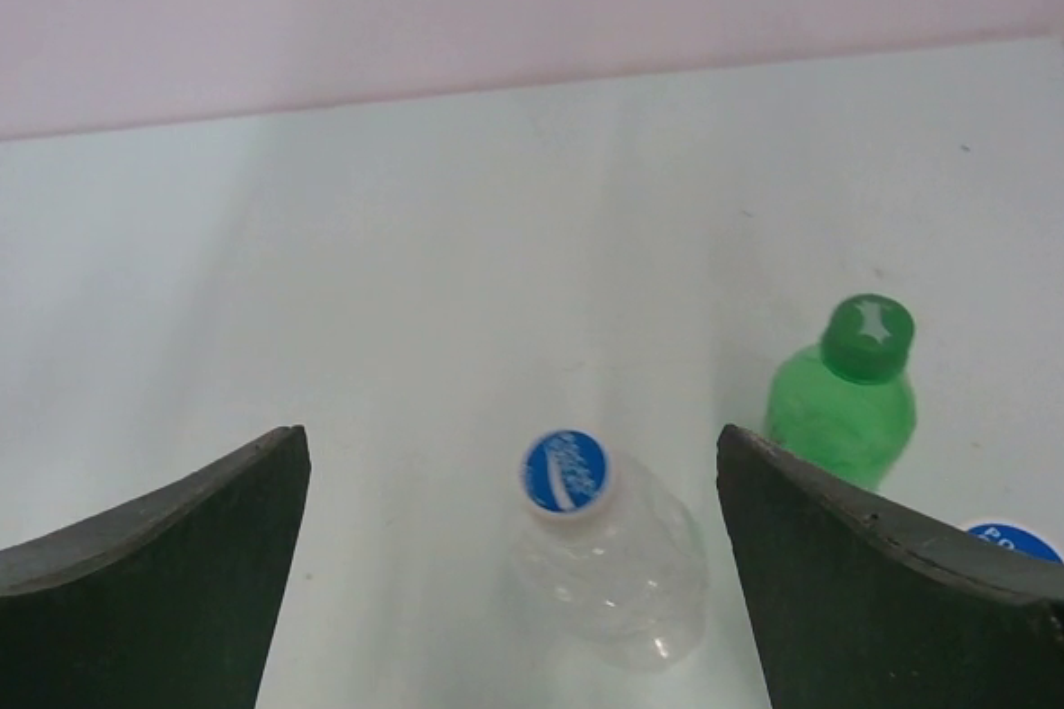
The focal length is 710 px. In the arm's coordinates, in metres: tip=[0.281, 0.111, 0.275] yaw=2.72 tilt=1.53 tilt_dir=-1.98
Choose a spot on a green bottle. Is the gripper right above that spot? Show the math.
Green bottle: pixel (841, 403)
Spot straight below the gripper: (630, 698)
Gap right in the picture ≈ 0.106 m
Gap up in the picture ≈ 0.083 m
Picture right, in the arm's axes = (cos(yaw), sin(yaw)) = (cos(2.72), sin(2.72)) = (-0.912, 0.409)
Picture up, in the arm's axes = (-sin(yaw), cos(yaw)) = (-0.409, -0.912)
Move = gap right · picture right + gap up · picture up = 0.106 · (-0.912, 0.409) + 0.083 · (-0.409, -0.912) = (-0.131, -0.032) m
New position = tip + move = (0.281, 0.111) + (-0.131, -0.032) = (0.150, 0.079) m
Length of the move = √((-0.131)² + (-0.032)²) = 0.135 m
Lined up (within 0.02 m)? 0.135 ≥ 0.02, so no
